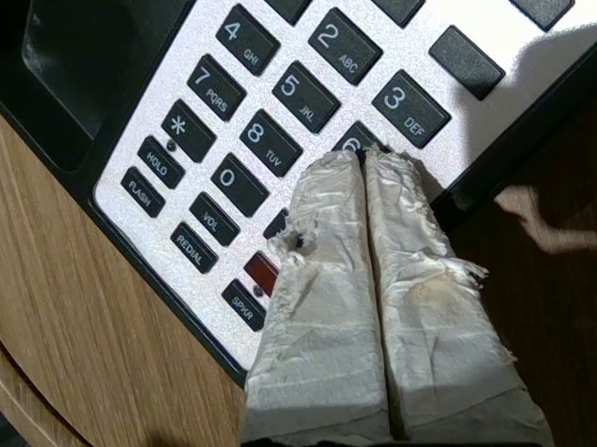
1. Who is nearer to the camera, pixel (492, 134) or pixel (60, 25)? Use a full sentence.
The nearer to the camera, of pixel (492, 134) and pixel (60, 25), is pixel (492, 134).
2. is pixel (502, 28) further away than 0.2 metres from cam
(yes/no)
no
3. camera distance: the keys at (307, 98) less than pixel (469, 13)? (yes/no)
no
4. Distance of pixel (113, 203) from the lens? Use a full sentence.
Seen from the camera, pixel (113, 203) lies at a depth of 0.176 metres.
